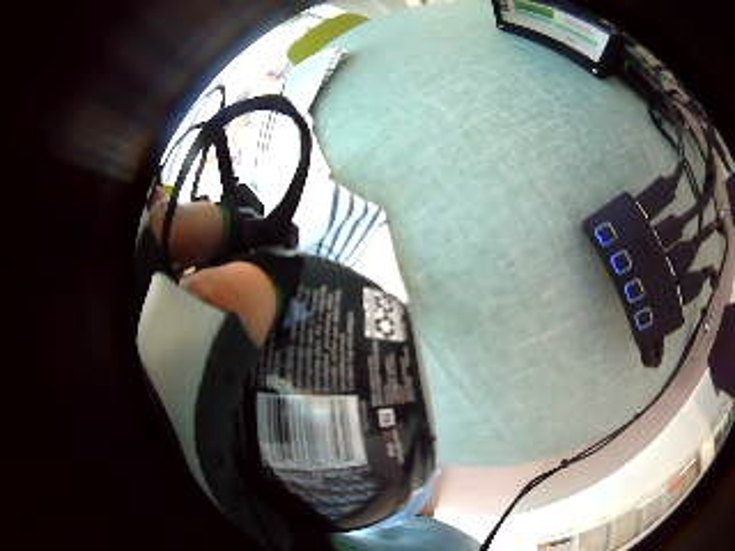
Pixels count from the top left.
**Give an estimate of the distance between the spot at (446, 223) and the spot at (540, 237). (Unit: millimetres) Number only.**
65

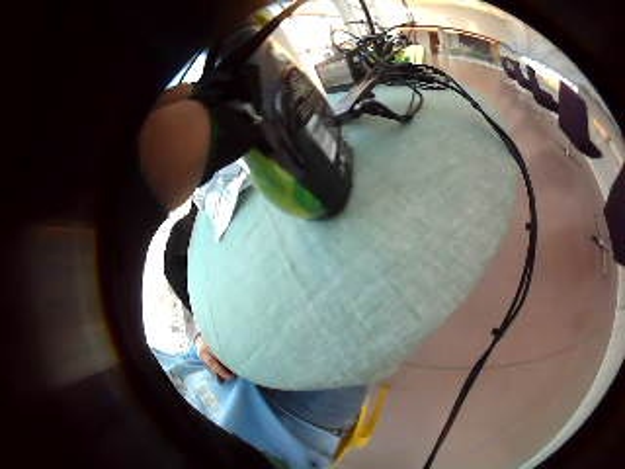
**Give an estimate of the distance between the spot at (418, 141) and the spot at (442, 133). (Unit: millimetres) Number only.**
26

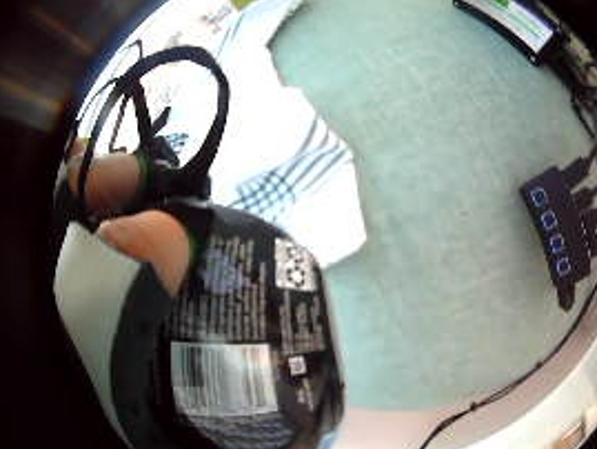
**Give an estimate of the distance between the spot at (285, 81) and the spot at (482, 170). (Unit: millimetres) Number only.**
214

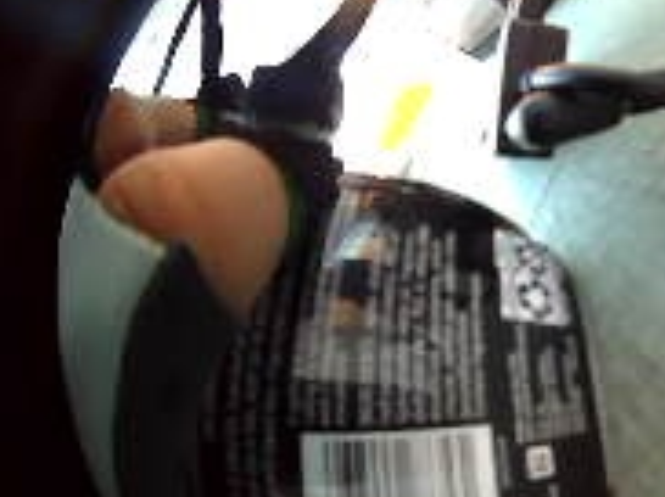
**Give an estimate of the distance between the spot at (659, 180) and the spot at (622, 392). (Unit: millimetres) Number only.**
47

